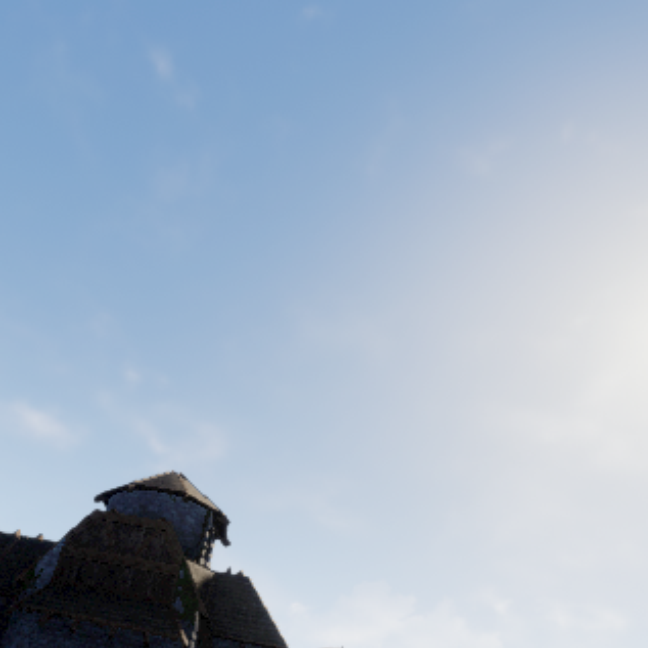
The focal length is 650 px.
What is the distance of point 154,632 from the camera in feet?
63.7

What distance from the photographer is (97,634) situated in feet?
65.0

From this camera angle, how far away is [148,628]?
1951 centimetres

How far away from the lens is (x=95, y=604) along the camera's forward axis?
20.1 meters

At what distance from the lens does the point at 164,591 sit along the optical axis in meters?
21.1

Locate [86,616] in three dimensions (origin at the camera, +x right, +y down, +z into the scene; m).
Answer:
(-7.89, 9.86, 19.46)

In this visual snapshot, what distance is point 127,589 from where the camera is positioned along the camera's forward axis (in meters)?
21.0

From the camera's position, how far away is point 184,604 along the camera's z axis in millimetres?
20863

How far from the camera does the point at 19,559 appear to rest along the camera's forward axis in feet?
81.1

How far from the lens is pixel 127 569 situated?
21.5 meters
